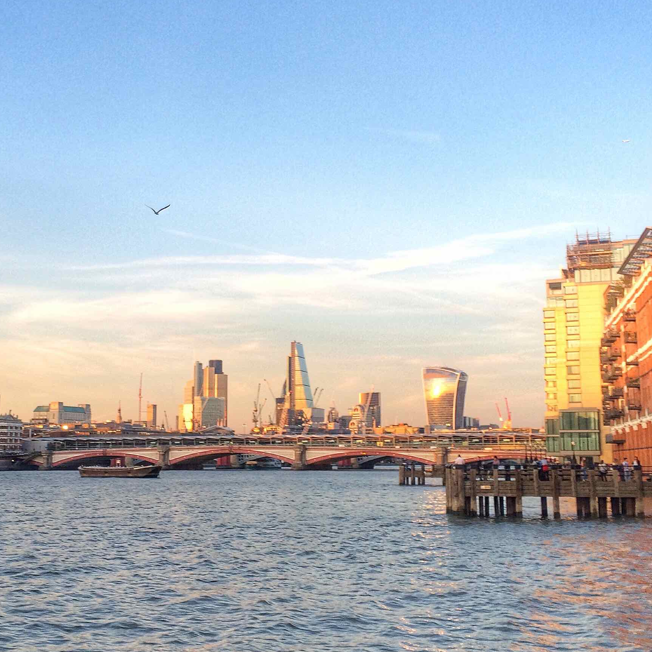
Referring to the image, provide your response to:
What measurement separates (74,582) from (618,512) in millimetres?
46429

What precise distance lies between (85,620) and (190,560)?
1945 cm

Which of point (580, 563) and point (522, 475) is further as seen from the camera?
point (522, 475)

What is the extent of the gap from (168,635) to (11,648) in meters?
5.32

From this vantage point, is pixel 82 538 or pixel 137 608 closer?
pixel 137 608

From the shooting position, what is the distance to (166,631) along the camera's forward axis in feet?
117

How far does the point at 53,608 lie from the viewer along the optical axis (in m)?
41.2

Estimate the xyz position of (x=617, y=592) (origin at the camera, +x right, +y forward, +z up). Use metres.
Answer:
(12.40, 41.84, -11.33)

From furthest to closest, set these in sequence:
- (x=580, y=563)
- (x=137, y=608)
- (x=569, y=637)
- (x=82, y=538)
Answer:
(x=82, y=538) → (x=580, y=563) → (x=137, y=608) → (x=569, y=637)

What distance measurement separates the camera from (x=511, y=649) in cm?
3186

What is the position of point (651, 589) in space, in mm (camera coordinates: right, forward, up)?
(13887, 42027, -11270)

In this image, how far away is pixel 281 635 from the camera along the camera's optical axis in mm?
34841

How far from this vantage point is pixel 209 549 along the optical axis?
63.8 metres

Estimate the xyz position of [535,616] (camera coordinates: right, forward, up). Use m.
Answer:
(7.96, 37.34, -11.01)

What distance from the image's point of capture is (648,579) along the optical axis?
147 ft

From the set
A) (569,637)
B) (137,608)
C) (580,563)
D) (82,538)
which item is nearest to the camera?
(569,637)

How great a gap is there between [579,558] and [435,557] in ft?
27.0

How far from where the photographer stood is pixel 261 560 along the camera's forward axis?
5755 cm

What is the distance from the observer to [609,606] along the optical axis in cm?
3854

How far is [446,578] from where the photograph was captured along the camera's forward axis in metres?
48.1

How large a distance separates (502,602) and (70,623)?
1745cm

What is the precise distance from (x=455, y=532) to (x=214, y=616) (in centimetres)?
3558

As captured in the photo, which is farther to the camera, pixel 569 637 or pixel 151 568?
pixel 151 568
